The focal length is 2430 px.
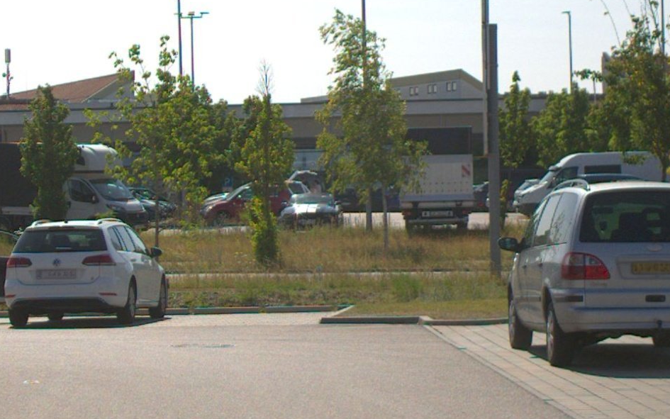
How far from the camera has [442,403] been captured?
732 inches

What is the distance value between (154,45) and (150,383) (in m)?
22.3

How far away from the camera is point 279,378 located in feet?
69.0

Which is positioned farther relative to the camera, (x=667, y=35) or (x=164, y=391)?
(x=667, y=35)

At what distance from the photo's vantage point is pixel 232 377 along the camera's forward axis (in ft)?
68.7

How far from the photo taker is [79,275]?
32854 millimetres

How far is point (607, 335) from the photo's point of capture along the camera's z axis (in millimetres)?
23227

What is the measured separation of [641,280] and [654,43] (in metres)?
20.0

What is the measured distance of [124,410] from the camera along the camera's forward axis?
17283 mm

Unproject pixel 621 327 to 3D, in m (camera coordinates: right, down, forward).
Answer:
(2.62, 1.08, 22.49)

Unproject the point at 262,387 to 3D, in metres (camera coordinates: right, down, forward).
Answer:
(-0.59, 1.44, 19.75)

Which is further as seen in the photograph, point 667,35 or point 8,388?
point 667,35

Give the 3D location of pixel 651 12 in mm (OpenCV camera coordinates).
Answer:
(5411, -3343, 41930)

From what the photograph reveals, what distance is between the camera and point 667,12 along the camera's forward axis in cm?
4198

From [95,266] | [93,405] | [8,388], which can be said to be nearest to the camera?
[93,405]

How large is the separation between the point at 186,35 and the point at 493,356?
1849cm

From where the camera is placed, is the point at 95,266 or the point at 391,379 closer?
the point at 391,379

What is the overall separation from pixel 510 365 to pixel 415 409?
5.59 metres

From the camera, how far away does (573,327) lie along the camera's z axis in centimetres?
2323

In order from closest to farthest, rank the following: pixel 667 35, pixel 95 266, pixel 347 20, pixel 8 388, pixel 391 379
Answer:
pixel 8 388
pixel 391 379
pixel 95 266
pixel 667 35
pixel 347 20

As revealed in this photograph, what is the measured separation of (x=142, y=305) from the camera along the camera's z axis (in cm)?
3339

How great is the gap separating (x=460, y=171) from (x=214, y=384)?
57.0 meters

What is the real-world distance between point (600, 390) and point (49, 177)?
59.5 meters
